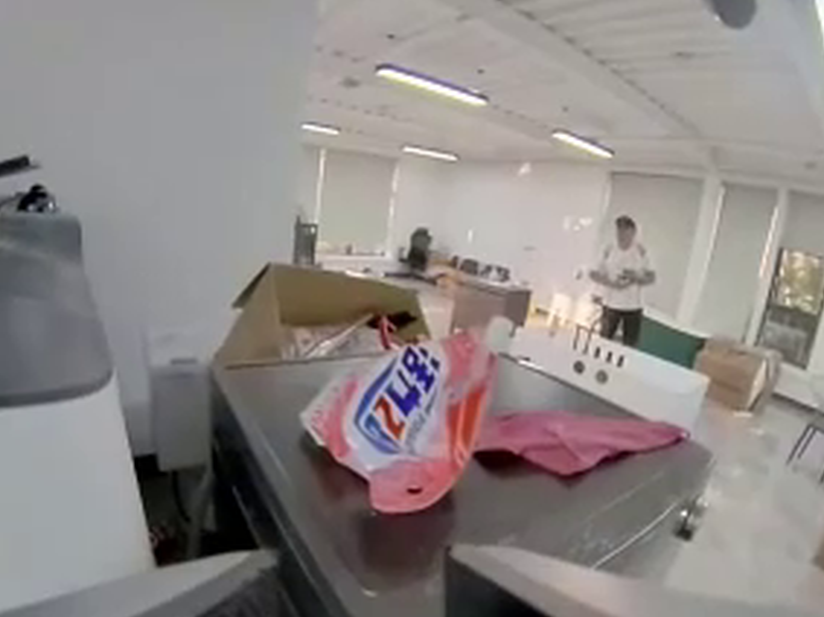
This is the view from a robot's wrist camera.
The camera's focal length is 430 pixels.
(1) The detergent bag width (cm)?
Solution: 17.5
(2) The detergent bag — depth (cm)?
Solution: 41.4
